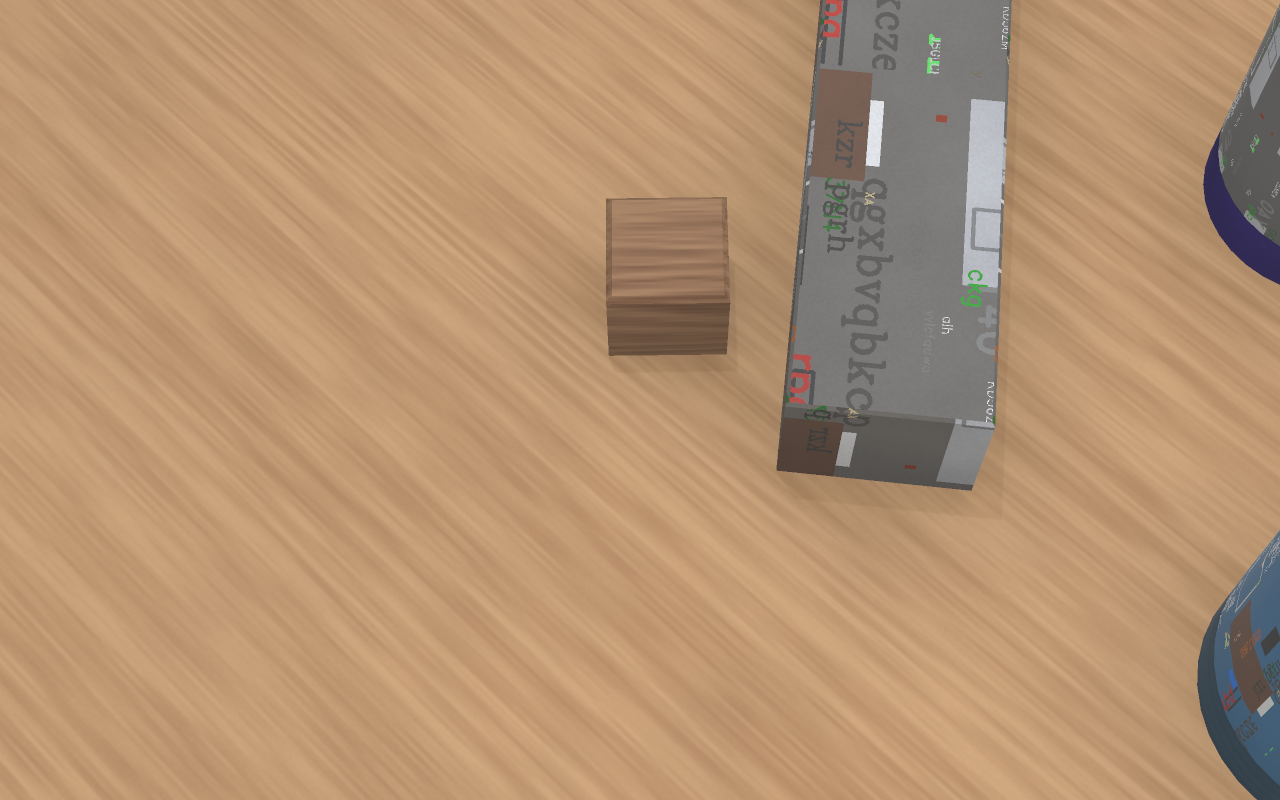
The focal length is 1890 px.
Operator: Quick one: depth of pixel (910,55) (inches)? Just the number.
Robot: 18
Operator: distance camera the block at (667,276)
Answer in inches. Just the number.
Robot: 18
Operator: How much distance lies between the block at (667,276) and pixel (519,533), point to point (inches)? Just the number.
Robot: 3
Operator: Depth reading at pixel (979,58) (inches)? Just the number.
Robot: 18
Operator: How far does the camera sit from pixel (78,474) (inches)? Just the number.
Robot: 18
